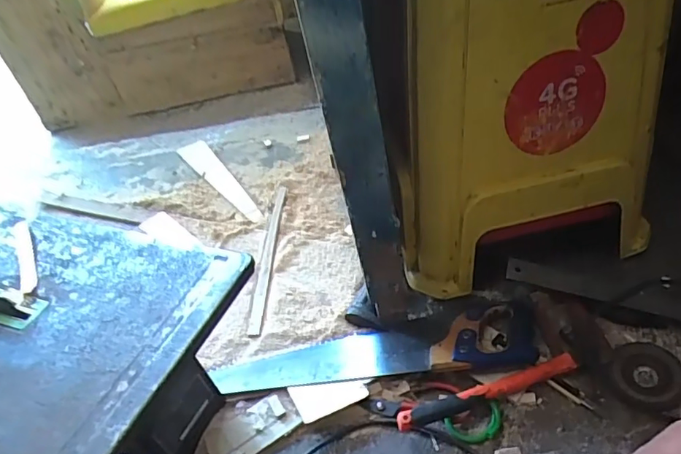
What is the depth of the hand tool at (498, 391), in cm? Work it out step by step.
Edge pixels: (397, 423), (576, 361)
True size across the line of sight ≈ 22.5 cm
Apparent size = √((576 − 397)² + (423 − 361)²) = 189 px
Focal length ≈ 510 px
Distance = focal length × true size / apparent size = 510 × 22.5 / 189 = 60.7 cm
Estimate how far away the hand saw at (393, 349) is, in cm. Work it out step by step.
Edge pixels: (212, 369), (536, 339)
True size across the line of sight ≈ 42.4 cm
Apparent size = √((536 − 212)² + (369 − 339)²) = 325 px
Distance = focal length × true size / apparent size = 510 × 42.4 / 325 = 66.5 cm
